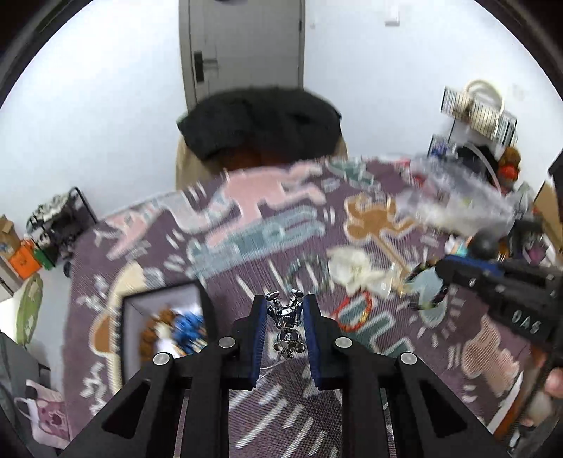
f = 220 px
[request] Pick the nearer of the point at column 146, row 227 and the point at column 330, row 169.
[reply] The point at column 146, row 227
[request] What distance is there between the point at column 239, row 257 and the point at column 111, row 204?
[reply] 172.8 centimeters
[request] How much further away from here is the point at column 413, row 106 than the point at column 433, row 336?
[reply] 46.9 centimeters
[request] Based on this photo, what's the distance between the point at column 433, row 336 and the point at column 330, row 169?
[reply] 37.9 centimeters
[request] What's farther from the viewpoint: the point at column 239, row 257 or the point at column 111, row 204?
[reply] The point at column 111, row 204
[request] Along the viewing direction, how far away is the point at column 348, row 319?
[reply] 24.3 centimeters
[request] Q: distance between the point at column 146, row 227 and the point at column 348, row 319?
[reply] 36.9 centimeters
